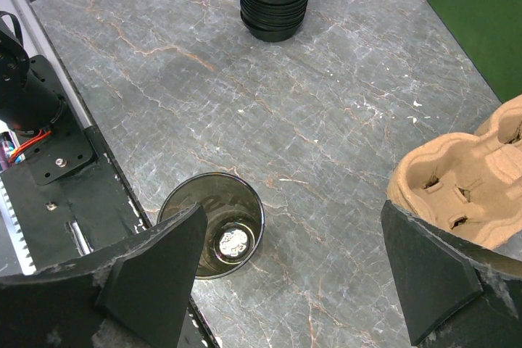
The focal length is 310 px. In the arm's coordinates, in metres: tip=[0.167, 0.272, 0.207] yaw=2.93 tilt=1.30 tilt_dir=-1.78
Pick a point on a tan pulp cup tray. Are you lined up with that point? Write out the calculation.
Tan pulp cup tray: pixel (471, 180)
Where the gripper would land, going straight down: (298, 266)
Offset right in the picture ≈ 0.172 m
Offset up in the picture ≈ 0.073 m
Picture right, in the arm's axes = (cos(yaw), sin(yaw)) = (cos(2.93), sin(2.93)) = (-0.978, 0.210)
Picture up, in the arm's axes = (-sin(yaw), cos(yaw)) = (-0.210, -0.978)
Move = offset right × picture right + offset up × picture up = 0.172 × (-0.978, 0.210) + 0.073 × (-0.210, -0.978) = (-0.184, -0.035) m
New position = tip + move = (0.167, 0.272) + (-0.184, -0.035) = (-0.017, 0.237) m
Distance to move = √((-0.184)² + (-0.035)²) = 0.187 m
Lined up (within 0.02 m)? 0.187 ≥ 0.02, so no
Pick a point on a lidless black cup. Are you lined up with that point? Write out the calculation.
Lidless black cup: pixel (228, 199)
Where the gripper would land, going straight down: (298, 266)
Offset right in the picture ≈ -0.068 m
Offset up in the picture ≈ 0.058 m
Picture right, in the arm's axes = (cos(yaw), sin(yaw)) = (cos(2.93), sin(2.93)) = (-0.978, 0.210)
Picture up, in the arm's axes = (-sin(yaw), cos(yaw)) = (-0.210, -0.978)
Move = offset right × picture right + offset up × picture up = -0.068 × (-0.978, 0.210) + 0.058 × (-0.210, -0.978) = (0.054, -0.071) m
New position = tip + move = (0.167, 0.272) + (0.054, -0.071) = (0.221, 0.201) m
Distance to move = √(0.054² + (-0.071)²) = 0.089 m
Lined up (within 0.02 m)? 0.089 ≥ 0.02, so no
